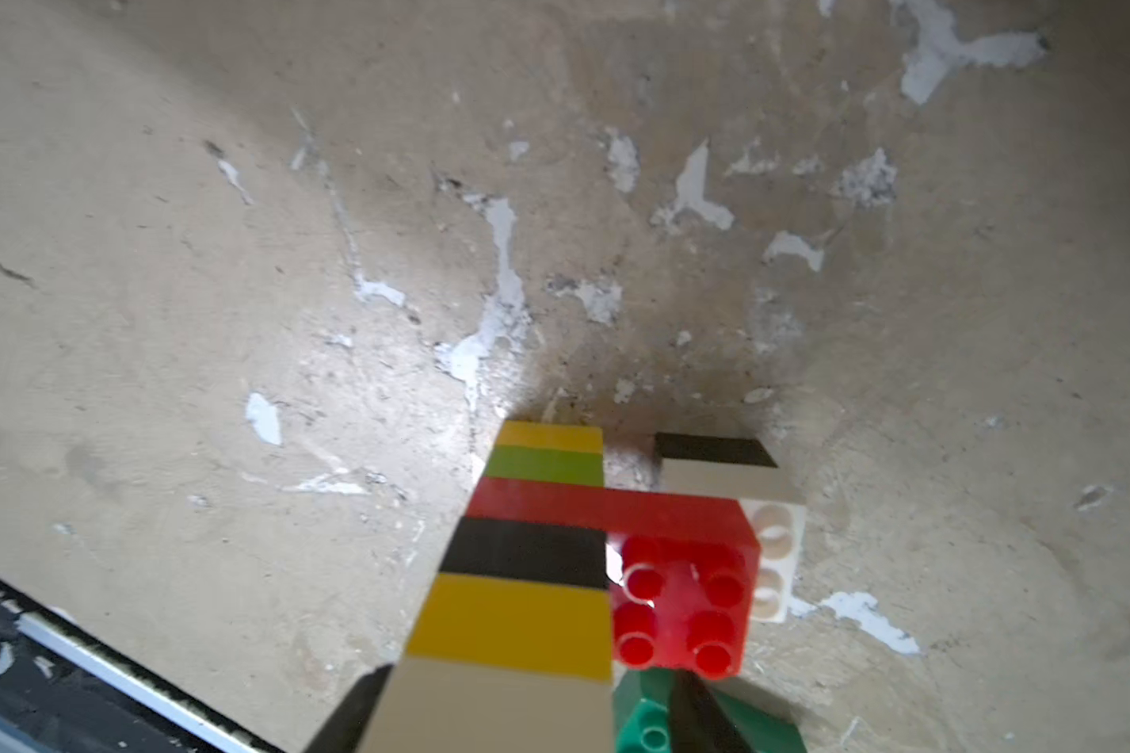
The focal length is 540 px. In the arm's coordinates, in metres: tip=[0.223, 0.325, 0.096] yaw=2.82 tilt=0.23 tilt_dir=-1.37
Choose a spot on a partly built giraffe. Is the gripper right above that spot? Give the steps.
Partly built giraffe: pixel (523, 551)
Where the gripper would land: (556, 492)
Offset right in the image ≈ -0.003 m
Offset up in the image ≈ 0.020 m (measured parallel to the ground, though from here the point appears below the landing spot)
Image right, in the arm's axes = (cos(yaw), sin(yaw)) = (cos(2.82), sin(2.82)) = (-0.949, 0.316)
Image up, in the arm's axes = (-sin(yaw), cos(yaw)) = (-0.316, -0.949)
Move = offset right * image right + offset up * image up = -0.003 * (-0.949, 0.316) + 0.020 * (-0.316, -0.949) = (-0.003, -0.020) m
Target = tip + move = (0.223, 0.325) + (-0.003, -0.020) = (0.220, 0.305) m
Distance to move = sqrt((-0.003)^2 + (-0.020)^2) = 0.02022 m
Lined up (within 0.02 m)? 0.02022 >= 0.02, so no
